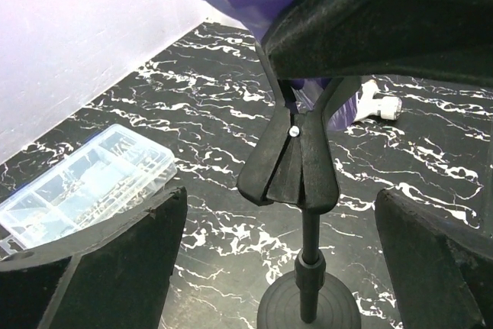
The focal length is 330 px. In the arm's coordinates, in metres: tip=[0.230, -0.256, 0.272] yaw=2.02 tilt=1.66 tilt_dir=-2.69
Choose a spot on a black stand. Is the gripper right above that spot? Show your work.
Black stand: pixel (307, 304)
Spot straight below the gripper: (279, 195)
Offset right in the image ≈ 0.017 m
Offset up in the image ≈ 0.023 m (as if seen from straight overhead; perspective puts the point's pixel below the landing spot)
Image right, in the arm's axes = (cos(yaw), sin(yaw)) = (cos(2.02), sin(2.02)) = (-0.434, 0.901)
Image up, in the arm's axes = (-sin(yaw), cos(yaw)) = (-0.901, -0.434)
Move = offset right × image right + offset up × image up = 0.017 × (-0.434, 0.901) + 0.023 × (-0.901, -0.434) = (-0.028, 0.005) m
Goal = tip + move = (0.230, -0.256) + (-0.028, 0.005) = (0.202, -0.251) m
Length of the move = √((-0.028)² + 0.005²) = 0.028 m
Lined up (within 0.02 m)? 0.028 ≥ 0.02, so no
